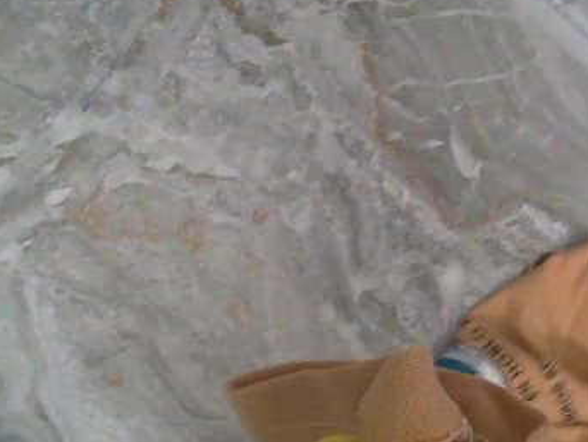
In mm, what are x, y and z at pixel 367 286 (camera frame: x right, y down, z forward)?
(38, 34, 346)

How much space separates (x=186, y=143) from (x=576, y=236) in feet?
0.758

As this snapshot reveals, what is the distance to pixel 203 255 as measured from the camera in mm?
325

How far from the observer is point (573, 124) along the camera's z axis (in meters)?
0.395

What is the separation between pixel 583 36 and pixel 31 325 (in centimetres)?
34.9

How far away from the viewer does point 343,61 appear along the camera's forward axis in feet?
1.171

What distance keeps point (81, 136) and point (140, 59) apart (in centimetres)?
4.6

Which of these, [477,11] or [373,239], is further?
[477,11]

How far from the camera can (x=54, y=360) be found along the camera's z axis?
0.302m

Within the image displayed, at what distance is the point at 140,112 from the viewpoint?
1.064 feet

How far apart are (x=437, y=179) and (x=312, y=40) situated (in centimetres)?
10.0

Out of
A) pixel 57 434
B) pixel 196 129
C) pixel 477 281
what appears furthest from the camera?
pixel 477 281

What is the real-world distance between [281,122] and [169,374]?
133 mm

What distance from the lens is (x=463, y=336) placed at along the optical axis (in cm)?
35.5

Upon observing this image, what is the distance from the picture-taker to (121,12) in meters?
0.328

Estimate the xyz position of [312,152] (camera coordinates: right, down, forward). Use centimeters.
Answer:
(1.0, -3.5, 34.6)

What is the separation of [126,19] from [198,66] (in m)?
0.039

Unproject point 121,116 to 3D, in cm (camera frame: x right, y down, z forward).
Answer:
(-7.9, -4.9, 32.2)

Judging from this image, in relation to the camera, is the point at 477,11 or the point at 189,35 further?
the point at 477,11

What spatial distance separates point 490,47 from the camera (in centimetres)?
38.4

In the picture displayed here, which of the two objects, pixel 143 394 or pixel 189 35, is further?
pixel 189 35

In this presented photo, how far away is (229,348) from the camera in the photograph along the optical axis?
12.73 inches

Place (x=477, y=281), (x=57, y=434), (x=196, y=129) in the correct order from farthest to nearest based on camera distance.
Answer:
(x=477, y=281)
(x=196, y=129)
(x=57, y=434)
